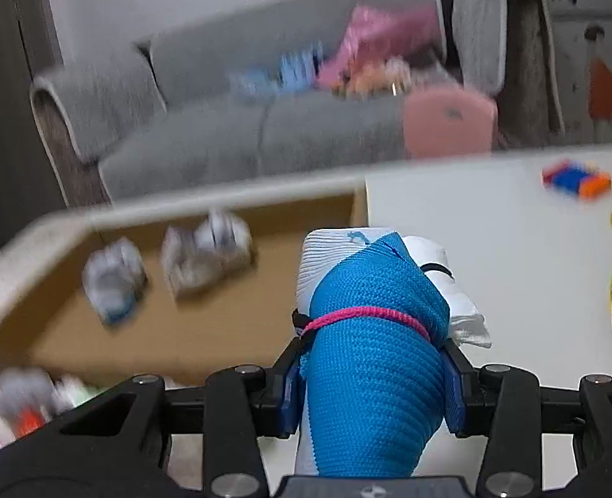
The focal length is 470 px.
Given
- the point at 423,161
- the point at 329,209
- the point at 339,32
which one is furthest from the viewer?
the point at 339,32

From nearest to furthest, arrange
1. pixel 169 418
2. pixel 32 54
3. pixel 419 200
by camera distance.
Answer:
pixel 169 418
pixel 419 200
pixel 32 54

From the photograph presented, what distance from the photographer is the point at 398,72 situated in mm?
1243

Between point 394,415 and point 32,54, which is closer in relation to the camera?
point 394,415

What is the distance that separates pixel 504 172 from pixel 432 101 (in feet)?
1.584

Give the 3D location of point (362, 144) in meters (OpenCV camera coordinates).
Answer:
(0.140, -0.263, 1.150)

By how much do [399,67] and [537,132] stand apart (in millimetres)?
445

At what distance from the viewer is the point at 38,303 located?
0.414 meters

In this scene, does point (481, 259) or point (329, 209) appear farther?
point (329, 209)

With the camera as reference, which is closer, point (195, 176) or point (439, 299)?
point (439, 299)

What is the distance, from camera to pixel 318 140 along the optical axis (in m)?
1.175

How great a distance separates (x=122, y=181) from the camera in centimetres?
137.5

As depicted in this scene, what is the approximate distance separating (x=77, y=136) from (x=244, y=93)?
570mm

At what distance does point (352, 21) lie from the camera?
148.4 cm

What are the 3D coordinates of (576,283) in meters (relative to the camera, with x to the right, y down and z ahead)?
(0.190, 0.025, 0.291)

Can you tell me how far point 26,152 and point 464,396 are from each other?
249.8cm

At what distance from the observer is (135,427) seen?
0.076 meters

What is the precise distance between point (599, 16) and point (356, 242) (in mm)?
1339

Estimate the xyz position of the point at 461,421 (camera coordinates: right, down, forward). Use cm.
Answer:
(3.3, 3.8, 9.4)

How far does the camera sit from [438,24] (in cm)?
131.8

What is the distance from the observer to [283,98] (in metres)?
1.444

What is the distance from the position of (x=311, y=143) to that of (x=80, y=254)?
0.799 meters

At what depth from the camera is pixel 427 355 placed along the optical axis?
0.114m
